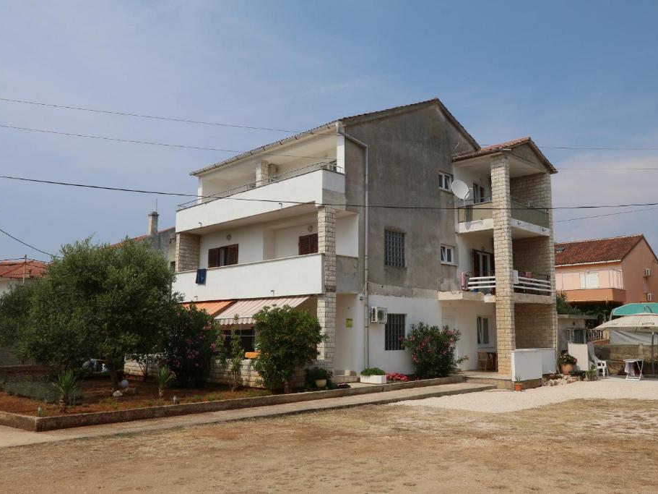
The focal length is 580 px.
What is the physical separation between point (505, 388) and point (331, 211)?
9.44 m

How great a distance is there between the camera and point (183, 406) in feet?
48.5

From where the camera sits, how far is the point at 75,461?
9.58 m

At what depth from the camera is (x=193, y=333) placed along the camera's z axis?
20414mm

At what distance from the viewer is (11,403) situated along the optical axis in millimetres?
15633

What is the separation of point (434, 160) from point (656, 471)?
19232mm

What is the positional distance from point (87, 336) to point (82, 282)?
5.88ft

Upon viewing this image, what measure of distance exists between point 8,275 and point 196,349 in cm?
2756

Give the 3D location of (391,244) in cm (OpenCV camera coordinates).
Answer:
(257, -9, 2345)

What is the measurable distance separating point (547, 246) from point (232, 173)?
15.9 m

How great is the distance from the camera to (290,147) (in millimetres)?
24623

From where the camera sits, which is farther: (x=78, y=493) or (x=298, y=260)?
(x=298, y=260)

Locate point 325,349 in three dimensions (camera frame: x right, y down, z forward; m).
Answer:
(-0.12, 3.55, 19.98)

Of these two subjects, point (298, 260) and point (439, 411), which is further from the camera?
point (298, 260)

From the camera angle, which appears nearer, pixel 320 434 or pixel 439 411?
pixel 320 434

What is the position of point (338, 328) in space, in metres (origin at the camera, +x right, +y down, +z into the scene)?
(0.36, 3.07, 21.90)

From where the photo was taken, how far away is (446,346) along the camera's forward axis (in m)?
22.9

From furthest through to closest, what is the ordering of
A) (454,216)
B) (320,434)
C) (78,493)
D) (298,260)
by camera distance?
(454,216) → (298,260) → (320,434) → (78,493)

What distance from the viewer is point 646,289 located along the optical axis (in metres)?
48.3

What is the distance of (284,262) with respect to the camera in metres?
21.6

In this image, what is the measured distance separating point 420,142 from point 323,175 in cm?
648

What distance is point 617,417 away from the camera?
14.2 m

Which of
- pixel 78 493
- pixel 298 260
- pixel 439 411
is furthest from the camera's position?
pixel 298 260
